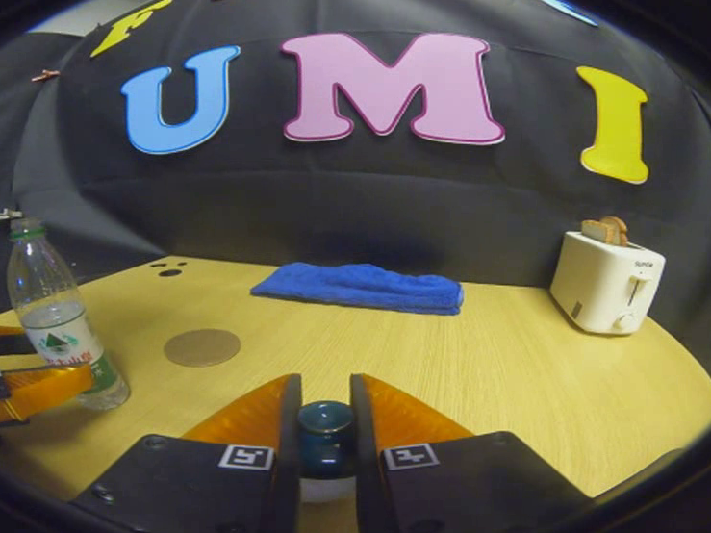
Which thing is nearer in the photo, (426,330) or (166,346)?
(166,346)

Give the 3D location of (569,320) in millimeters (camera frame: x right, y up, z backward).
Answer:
(379, -106, -442)

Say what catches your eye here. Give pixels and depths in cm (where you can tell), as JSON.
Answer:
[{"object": "round coaster", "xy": [200, 348], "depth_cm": 35.5}, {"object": "white toaster", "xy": [606, 285]}, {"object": "folded blue towel", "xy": [362, 288], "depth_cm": 56.5}, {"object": "bottle", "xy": [58, 317]}, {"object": "wooden table", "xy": [524, 376], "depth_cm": 30.9}]

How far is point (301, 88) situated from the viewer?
48.8 centimetres

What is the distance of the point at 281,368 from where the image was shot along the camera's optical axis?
0.33 metres

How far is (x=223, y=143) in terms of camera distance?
0.56m

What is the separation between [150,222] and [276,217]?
383mm

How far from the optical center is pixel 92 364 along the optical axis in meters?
0.20

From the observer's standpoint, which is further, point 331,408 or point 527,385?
point 527,385

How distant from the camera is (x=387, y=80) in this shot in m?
0.46

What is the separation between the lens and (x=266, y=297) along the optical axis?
1.759 feet

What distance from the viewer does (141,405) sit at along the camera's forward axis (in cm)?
23.0

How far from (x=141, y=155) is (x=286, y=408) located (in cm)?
79.4

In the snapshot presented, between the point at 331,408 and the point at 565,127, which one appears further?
the point at 565,127

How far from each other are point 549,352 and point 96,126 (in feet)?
3.84

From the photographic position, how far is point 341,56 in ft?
1.48

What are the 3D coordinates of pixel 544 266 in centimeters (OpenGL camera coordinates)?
(40.2, 0.2, -56.8)

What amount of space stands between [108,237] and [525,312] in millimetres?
1056
